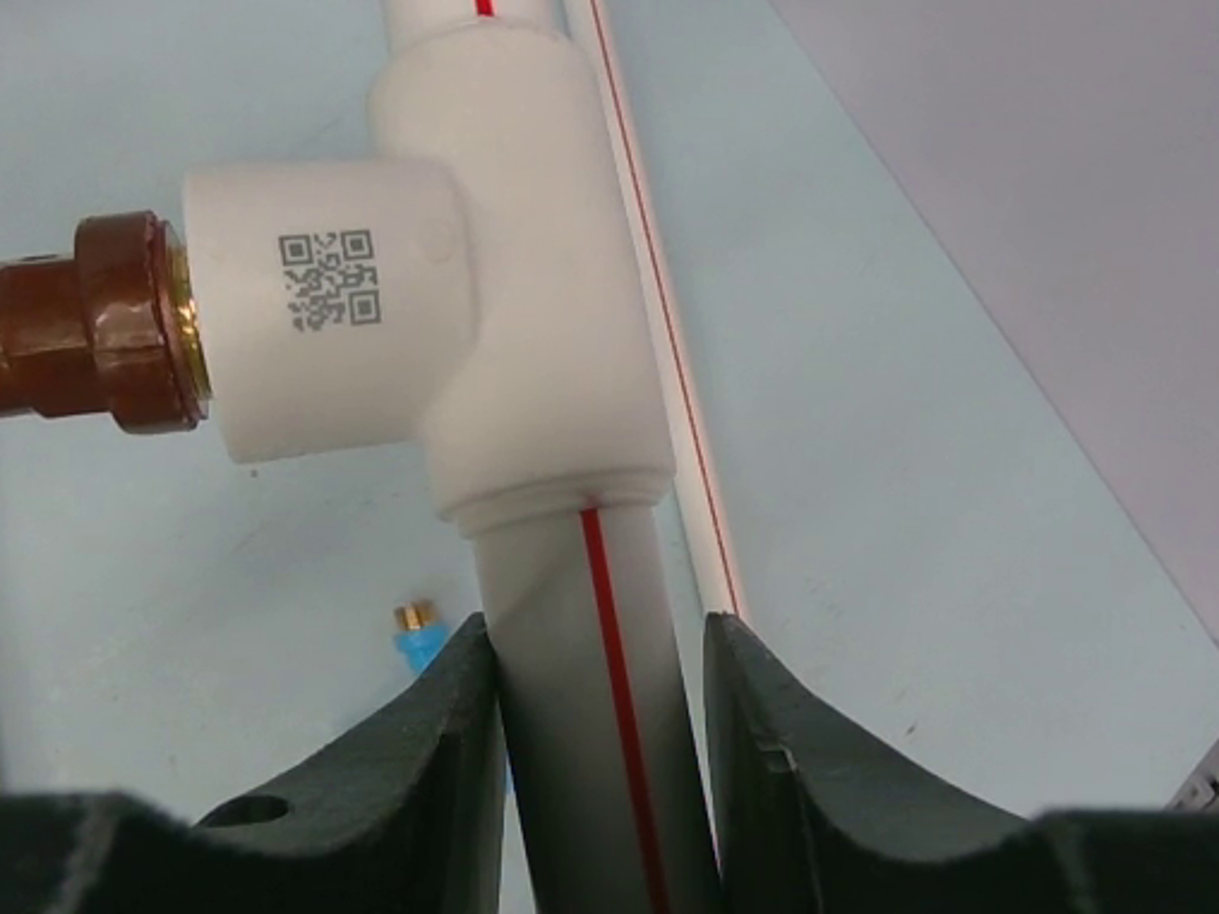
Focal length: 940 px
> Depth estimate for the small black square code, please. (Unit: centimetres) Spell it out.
Eleven centimetres
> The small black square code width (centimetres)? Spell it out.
One centimetre
